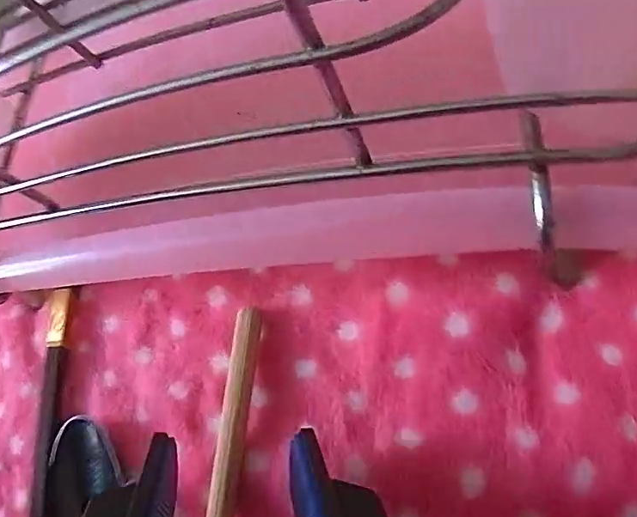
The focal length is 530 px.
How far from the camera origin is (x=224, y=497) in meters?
0.13

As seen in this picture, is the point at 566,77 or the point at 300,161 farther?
the point at 300,161

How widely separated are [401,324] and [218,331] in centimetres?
5.5

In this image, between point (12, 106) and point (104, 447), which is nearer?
point (104, 447)

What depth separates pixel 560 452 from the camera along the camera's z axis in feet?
0.38

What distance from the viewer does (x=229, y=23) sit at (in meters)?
0.15

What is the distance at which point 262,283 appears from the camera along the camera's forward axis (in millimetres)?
161

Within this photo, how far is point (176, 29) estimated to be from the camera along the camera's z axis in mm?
155

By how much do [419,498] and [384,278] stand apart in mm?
61

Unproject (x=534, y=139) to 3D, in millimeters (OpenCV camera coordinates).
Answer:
(48, -27, 109)

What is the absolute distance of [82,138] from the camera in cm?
15.8

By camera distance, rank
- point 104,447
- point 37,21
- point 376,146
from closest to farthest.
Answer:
point 376,146 → point 104,447 → point 37,21

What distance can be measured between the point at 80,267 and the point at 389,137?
0.316 feet

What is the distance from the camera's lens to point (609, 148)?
0.332 ft

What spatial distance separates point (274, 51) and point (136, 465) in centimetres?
13.1

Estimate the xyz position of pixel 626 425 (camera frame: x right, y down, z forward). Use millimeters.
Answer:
(80, 39, 113)

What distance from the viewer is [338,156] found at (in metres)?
0.12

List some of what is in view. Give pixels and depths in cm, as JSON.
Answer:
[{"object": "wooden chopstick", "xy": [231, 419], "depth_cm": 13.9}]
